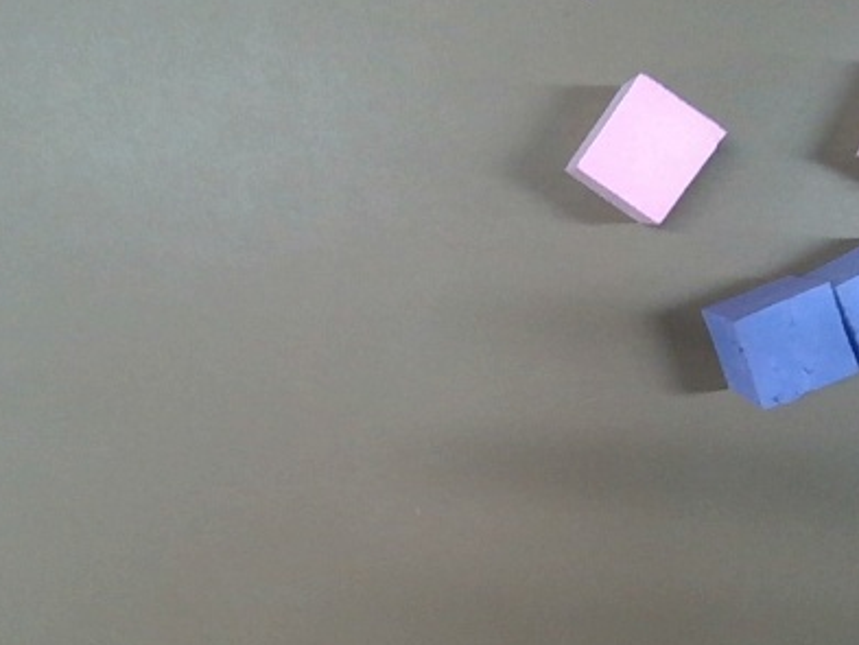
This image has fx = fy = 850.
**Question:** Can you tell how far the purple block at pixel x=781, y=342 is from the camera, in cm? A rough figure will do. Digits only.
**Answer:** 50

**Question:** Estimate the pink block at pixel x=650, y=145's real width, not how big it looks in the image. Report lengths in cm. A rough figure will do. Digits only.
**Answer:** 6

**Question:** Between the purple block at pixel x=781, y=342 and the pink block at pixel x=650, y=145, how far is it, in cm? A rough figure will do. Digits only.
**Answer:** 14

